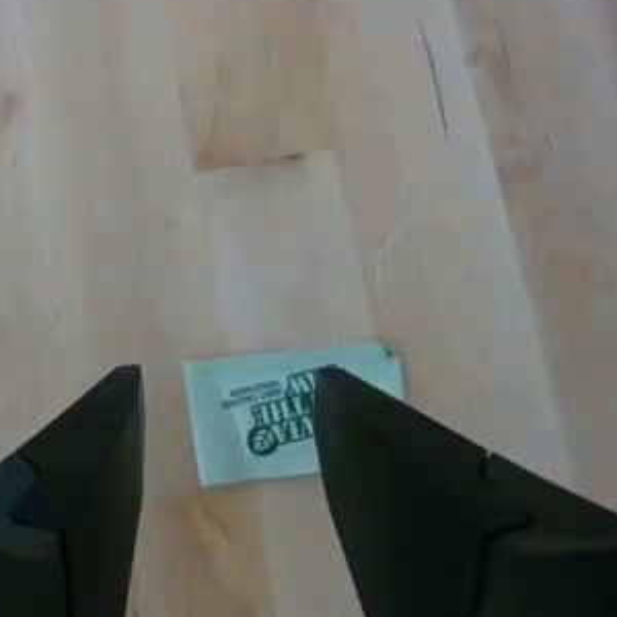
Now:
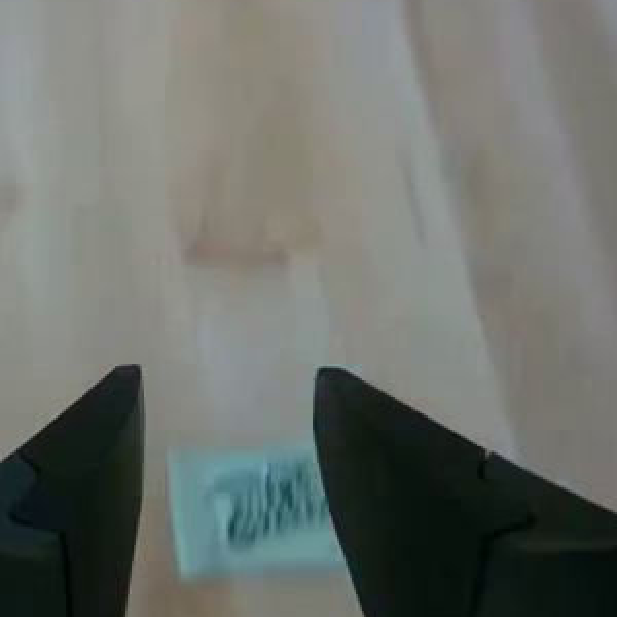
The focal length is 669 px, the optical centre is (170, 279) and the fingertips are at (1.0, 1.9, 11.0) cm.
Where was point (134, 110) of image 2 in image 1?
[137, 9]
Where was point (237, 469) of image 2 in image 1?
[256, 381]
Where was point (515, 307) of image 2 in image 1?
[546, 205]
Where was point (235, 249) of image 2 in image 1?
[248, 153]
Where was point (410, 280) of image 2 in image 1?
[434, 182]
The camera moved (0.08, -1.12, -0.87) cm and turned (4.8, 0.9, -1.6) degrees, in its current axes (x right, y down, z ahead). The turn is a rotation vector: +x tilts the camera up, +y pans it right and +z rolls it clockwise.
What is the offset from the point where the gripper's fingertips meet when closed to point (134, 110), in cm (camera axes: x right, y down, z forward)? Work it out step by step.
Same point in image 1: (137, 9)
Lens distortion: small
Corrected for the turn = (137, 9) rotated by (-4.8, -0.9, 1.6) degrees = (134, 71)
Disparity in y = 71 - 110 = -39 px
Pixels from centre = 71 - 279 = -208 px
Depth = (focal length · move down - pixels from centre · move ahead) / disparity = (669 · (-1.12) - (-208) · (-0.87)) / (-39) = (-749.28 - 180.96) / (-39) = -930.24 / (-39) = 23.9 cm
Right of the camera = (x - centre x) · depth / focal length = (134 - 170) · 23.9 / 669 = -1.3 cm
Down from the camera = (y - centre y) · depth / focal length = (110 - 279) · 23.9 / 669 = -6.0 cm
Offset = (right, down, depth) - fingertips = (-1.3, -6.0, 23.9) - (1.0, 1.9, 11.0) = (-2.3, -7.9, 12.9) cm
Would the fingertips close on that exact spot? no
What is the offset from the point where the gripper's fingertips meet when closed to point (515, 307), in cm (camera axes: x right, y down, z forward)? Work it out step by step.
Same point in image 1: (546, 205)
Lens distortion: small
Corrected for the turn = (546, 205) rotated by (-4.8, -0.9, 1.6) degrees = (532, 272)
Disparity in y = 272 - 307 = -35 px
Pixels from centre = 272 - 279 = -7 px
Depth = (focal length · move down - pixels from centre · move ahead) / disparity = (669 · (-1.12) - (-7) · (-0.87)) / (-35) = (-749.28 - 6.09) / (-35) = -755.37 / (-35) = 21.6 cm
Right of the camera = (x - centre x) · depth / focal length = (515 - 170) · 21.6 / 669 = 11.1 cm
Down from the camera = (y - centre y) · depth / focal length = (307 - 279) · 21.6 / 669 = 0.9 cm
Offset = (right, down, depth) - fingertips = (11.1, 0.9, 21.6) - (1.0, 1.9, 11.0) = (10.1, -1.0, 10.6) cm
Would the fingertips close on that exact spot? no
